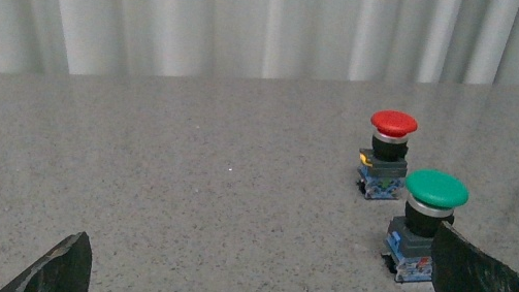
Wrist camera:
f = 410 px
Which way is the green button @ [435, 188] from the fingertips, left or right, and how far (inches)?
Right by 5.2 inches.
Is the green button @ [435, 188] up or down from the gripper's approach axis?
Down.
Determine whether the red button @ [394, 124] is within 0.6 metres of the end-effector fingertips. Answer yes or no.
Yes.
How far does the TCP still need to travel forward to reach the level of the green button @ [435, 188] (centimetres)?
14.1 centimetres.
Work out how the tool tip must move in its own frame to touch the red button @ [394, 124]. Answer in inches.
Right by 5.6 inches, down by 3.2 inches, forward by 9.2 inches.
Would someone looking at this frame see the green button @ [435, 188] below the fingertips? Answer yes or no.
No.
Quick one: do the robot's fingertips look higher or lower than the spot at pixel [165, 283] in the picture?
Higher.
